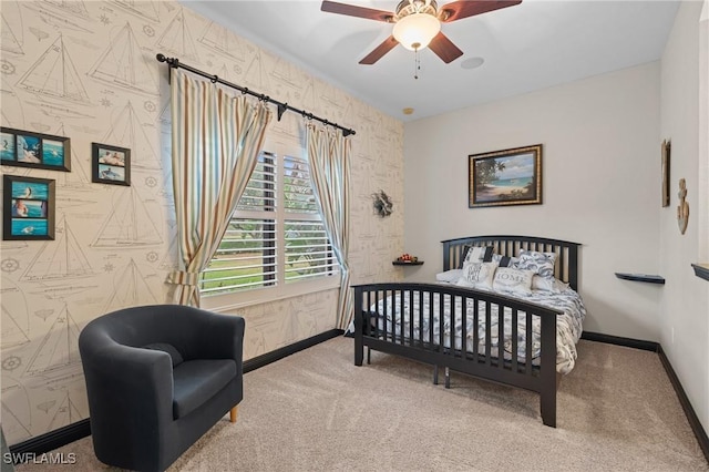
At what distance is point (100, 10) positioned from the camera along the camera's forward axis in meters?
2.17

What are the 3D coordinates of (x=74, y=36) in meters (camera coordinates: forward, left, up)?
(2.06, 1.78, 1.27)

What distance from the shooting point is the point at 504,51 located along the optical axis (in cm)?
328

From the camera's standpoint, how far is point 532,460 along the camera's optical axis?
1850 mm

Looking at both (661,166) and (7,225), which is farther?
(661,166)

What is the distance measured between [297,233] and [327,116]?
4.94 ft

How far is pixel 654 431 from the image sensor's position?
210 centimetres

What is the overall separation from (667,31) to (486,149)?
2020 millimetres

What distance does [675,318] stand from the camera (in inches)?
110

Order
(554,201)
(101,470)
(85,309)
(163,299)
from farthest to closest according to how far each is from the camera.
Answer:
(554,201) → (163,299) → (85,309) → (101,470)

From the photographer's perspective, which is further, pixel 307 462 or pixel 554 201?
pixel 554 201

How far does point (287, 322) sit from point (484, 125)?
378 centimetres

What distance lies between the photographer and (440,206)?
5078 mm

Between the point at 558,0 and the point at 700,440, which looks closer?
the point at 700,440

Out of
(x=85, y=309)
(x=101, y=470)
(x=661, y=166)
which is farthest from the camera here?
(x=661, y=166)

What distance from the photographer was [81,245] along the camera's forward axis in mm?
2090

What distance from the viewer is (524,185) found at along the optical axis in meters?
4.32

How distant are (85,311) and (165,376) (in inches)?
39.2

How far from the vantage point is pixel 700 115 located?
2.11 metres

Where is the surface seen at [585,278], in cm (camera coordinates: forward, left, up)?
(390, -278, -51)

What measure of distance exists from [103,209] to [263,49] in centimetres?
212

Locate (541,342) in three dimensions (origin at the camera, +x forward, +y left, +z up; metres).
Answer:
(2.22, -1.28, -0.73)

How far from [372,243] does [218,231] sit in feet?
8.20
